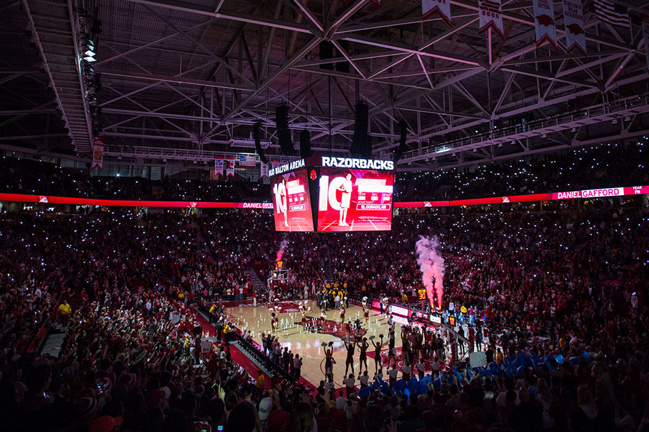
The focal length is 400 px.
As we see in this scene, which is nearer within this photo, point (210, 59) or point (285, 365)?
point (285, 365)

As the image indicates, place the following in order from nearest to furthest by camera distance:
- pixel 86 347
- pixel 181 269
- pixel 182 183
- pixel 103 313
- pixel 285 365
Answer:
1. pixel 86 347
2. pixel 285 365
3. pixel 103 313
4. pixel 181 269
5. pixel 182 183

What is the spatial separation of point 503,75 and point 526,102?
4680 millimetres

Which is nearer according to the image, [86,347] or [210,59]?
[86,347]

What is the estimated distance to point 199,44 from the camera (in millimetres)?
13102

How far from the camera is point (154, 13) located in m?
12.0

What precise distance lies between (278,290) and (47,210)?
19618 mm

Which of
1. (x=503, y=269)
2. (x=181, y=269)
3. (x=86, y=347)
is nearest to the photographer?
(x=86, y=347)

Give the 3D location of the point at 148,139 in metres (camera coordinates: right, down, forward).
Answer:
(-13.38, -5.80, 30.30)

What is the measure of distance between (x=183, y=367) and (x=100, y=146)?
13633 mm

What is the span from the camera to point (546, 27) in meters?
9.30

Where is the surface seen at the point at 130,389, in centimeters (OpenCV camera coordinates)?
(-250, 224, 515)

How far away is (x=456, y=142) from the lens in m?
25.0

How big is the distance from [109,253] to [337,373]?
18.9 meters

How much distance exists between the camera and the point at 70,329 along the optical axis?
11.9 meters

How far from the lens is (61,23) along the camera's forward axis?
881 centimetres

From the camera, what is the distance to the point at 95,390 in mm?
5441

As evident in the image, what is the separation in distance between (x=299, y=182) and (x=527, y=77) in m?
14.0

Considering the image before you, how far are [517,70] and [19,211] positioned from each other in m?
32.5

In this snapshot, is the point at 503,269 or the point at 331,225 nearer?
the point at 331,225

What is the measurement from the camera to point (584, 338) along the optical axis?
14766 millimetres

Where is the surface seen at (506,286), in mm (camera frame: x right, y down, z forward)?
(9704, 3744, 21297)

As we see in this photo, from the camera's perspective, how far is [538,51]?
55.9ft
